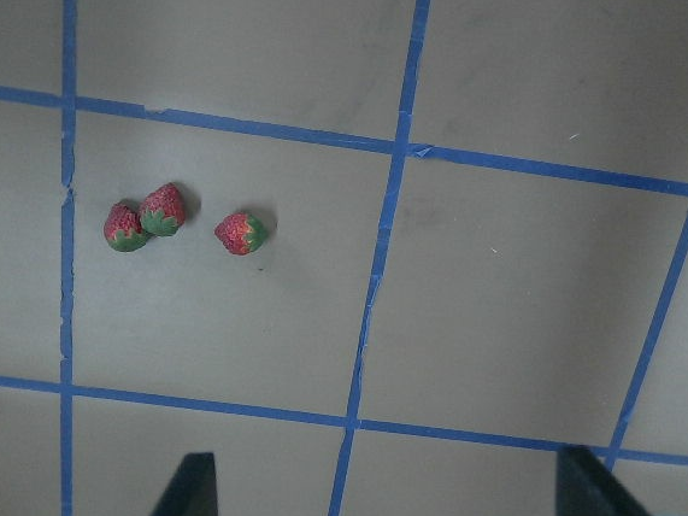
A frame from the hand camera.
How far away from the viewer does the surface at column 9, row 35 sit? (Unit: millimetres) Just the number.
388

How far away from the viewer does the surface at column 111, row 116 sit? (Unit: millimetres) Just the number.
405

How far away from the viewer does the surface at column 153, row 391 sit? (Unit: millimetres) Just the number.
468

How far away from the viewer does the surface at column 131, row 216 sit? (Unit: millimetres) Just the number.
406

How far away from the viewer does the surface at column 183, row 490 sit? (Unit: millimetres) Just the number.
124

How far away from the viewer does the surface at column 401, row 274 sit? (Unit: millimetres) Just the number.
443

